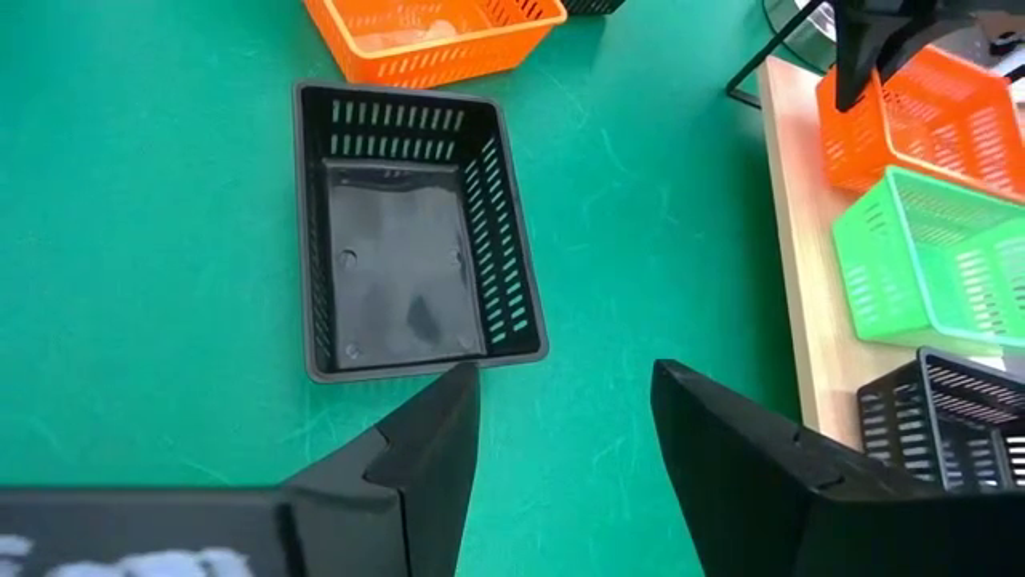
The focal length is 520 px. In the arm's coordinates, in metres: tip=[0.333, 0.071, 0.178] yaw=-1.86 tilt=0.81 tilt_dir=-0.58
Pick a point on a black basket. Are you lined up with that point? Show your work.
Black basket: pixel (966, 422)
Spot straight below the gripper: (432, 460)
Error right in the image ≈ 0.357 m
Error up in the image ≈ 0.030 m
Image right, in the arm's axes = (cos(yaw), sin(yaw)) = (cos(-1.86), sin(-1.86)) = (-0.285, -0.958)
Image up, in the arm's axes = (-sin(yaw), cos(yaw)) = (0.958, -0.285)
Move = error right × image right + error up × image up = 0.357 × (-0.285, -0.958) + 0.030 × (0.958, -0.285) = (-0.073, -0.351) m
Target = tip + move = (0.333, 0.071) + (-0.073, -0.351) = (0.260, -0.280) m
Distance to move = √((-0.073)² + (-0.351)²) = 0.359 m
Lined up (within 0.02 m)? 0.359 ≥ 0.02, so no
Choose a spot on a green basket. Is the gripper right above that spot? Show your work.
Green basket: pixel (926, 234)
Spot straight below the gripper: (432, 460)
Error right in the image ≈ 0.348 m
Error up in the image ≈ 0.163 m
Image right, in the arm's axes = (cos(yaw), sin(yaw)) = (cos(-1.86), sin(-1.86)) = (-0.285, -0.958)
Image up, in the arm's axes = (-sin(yaw), cos(yaw)) = (0.958, -0.285)
Move = error right × image right + error up × image up = 0.348 × (-0.285, -0.958) + 0.163 × (0.958, -0.285) = (0.057, -0.380) m
Target = tip + move = (0.333, 0.071) + (0.057, -0.380) = (0.390, -0.309) m
Distance to move = √(0.057² + (-0.380)²) = 0.384 m
Lined up (within 0.02 m)? 0.384 ≥ 0.02, so no
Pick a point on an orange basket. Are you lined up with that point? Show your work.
Orange basket: pixel (457, 50)
Spot straight below the gripper: (432, 460)
Error right in the image ≈ -0.007 m (as if seen from straight overhead; perspective puts the point's pixel right of the landing spot)
Error up in the image ≈ 0.236 m
Image right, in the arm's axes = (cos(yaw), sin(yaw)) = (cos(-1.86), sin(-1.86)) = (-0.285, -0.958)
Image up, in the arm's axes = (-sin(yaw), cos(yaw)) = (0.958, -0.285)
Move = error right × image right + error up × image up = -0.007 × (-0.285, -0.958) + 0.236 × (0.958, -0.285) = (0.228, -0.061) m
Target = tip + move = (0.333, 0.071) + (0.228, -0.061) = (0.561, 0.010) m
Distance to move = √(0.228² + (-0.061)²) = 0.236 m
Lined up (within 0.02 m)? 0.236 ≥ 0.02, so no
